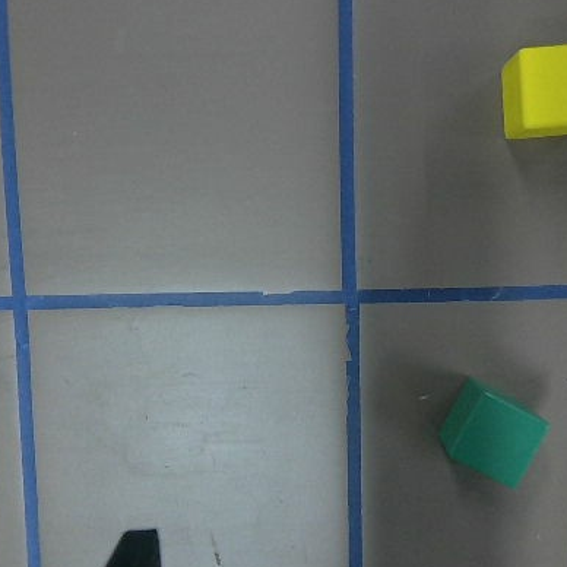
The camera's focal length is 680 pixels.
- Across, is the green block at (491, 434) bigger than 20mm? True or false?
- True.
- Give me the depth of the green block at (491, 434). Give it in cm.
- 43.3cm.
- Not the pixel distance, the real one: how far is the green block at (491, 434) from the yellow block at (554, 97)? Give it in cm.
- 21.4cm.
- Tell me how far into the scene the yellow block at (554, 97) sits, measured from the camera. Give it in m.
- 0.415m.
